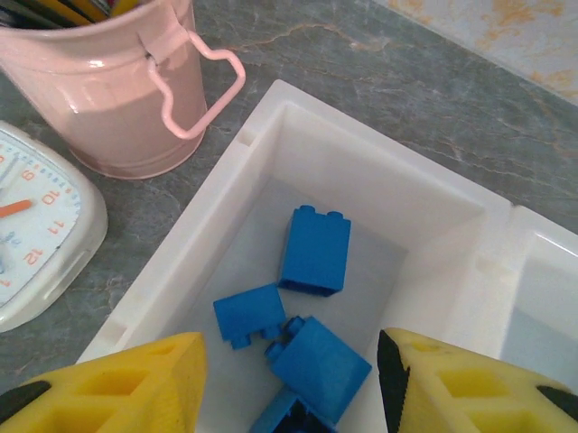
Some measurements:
Fingertips: closer than 0.068 m to the white clock?
Answer: no
Please give the horizontal and the vertical move that line up the jaws with the blue brick at (313, 363). No need to be exact.
Answer: right: 0.01 m; down: 0.06 m
How far is the blue brick at (313, 363) beyond where the jaws currently end, along the gripper axis? No need to be exact.
Answer: 0.05 m
Operator question: is the blue lego at (249, 311) to the gripper's left in this view?
Answer: yes
How much reach is still needed along the approach axis to get level with the blue lego at (249, 311)? No need to be exact.
Answer: 0.06 m
